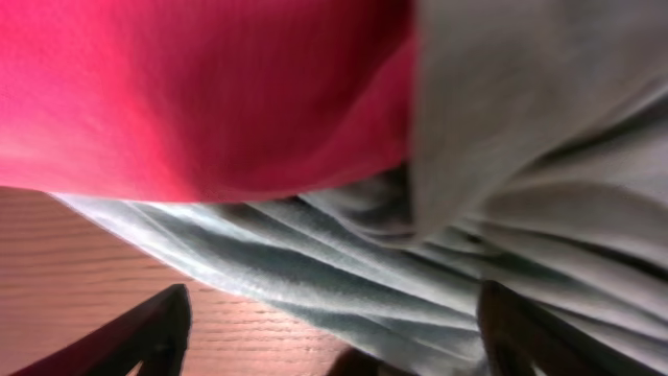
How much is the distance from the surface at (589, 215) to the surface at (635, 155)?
0.8 inches.
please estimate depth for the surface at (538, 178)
3.8 inches.
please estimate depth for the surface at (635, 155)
3.5 inches.
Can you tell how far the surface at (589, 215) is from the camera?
3.8 inches.
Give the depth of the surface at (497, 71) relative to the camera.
3.3 inches.
